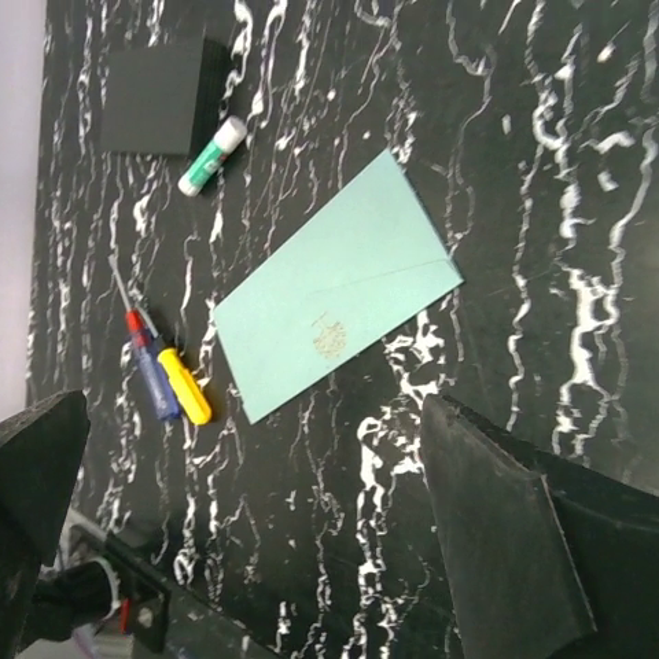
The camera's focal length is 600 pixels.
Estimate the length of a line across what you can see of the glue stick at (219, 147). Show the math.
Actual span ≈ 8.5 cm
Endpoints: (183, 191), (242, 120)
Span in pixels = sqrt((242 - 183)^2 + (191 - 120)^2) = 92 px
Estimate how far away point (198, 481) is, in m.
0.560
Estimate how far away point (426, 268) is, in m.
0.387
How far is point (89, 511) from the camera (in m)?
0.705
